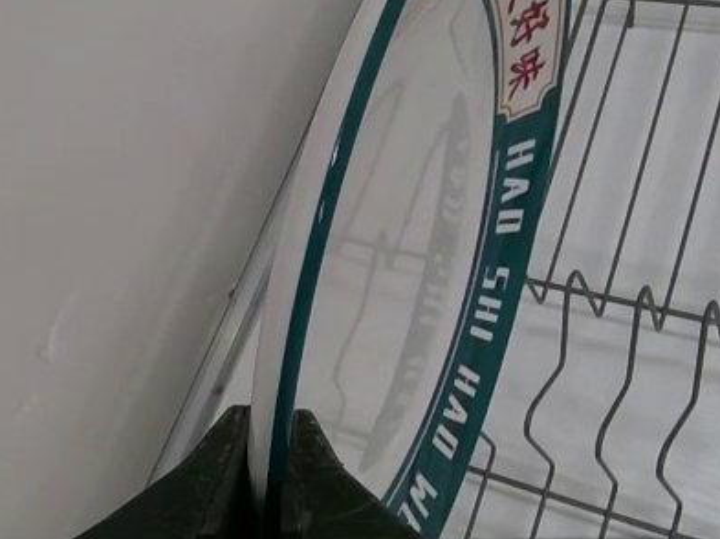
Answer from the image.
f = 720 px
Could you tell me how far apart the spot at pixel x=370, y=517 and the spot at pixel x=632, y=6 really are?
Best guess: 46.6 centimeters.

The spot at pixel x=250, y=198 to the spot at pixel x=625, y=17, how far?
roughly 26.3 centimeters

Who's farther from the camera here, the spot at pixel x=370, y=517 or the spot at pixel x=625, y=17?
My answer is the spot at pixel x=625, y=17.

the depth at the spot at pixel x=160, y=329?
That's 44.4 centimeters.

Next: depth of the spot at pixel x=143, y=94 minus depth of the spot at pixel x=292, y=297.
27.0 centimeters more distance.

